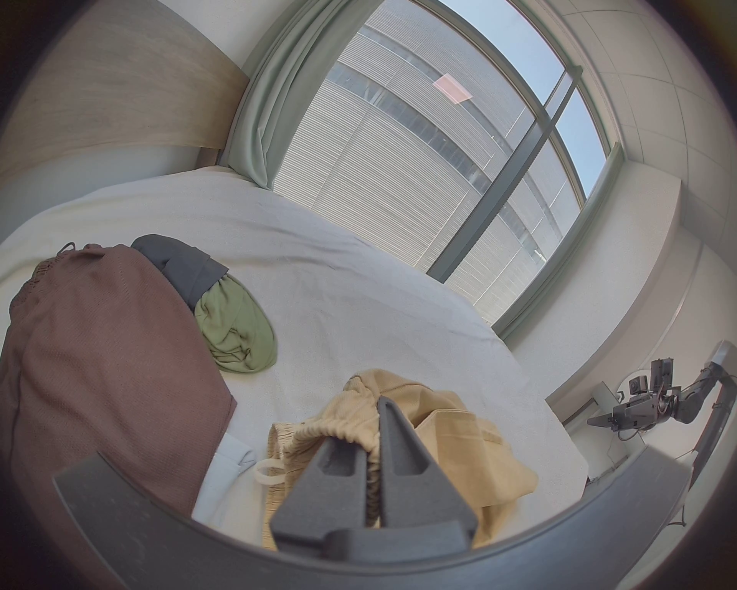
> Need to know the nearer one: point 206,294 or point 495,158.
Point 206,294
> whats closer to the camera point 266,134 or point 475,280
Point 266,134
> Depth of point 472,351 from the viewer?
Approximately 0.682m
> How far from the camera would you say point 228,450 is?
Approximately 0.128m
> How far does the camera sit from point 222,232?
Approximately 0.375m
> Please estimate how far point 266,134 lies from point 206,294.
Approximately 0.961m
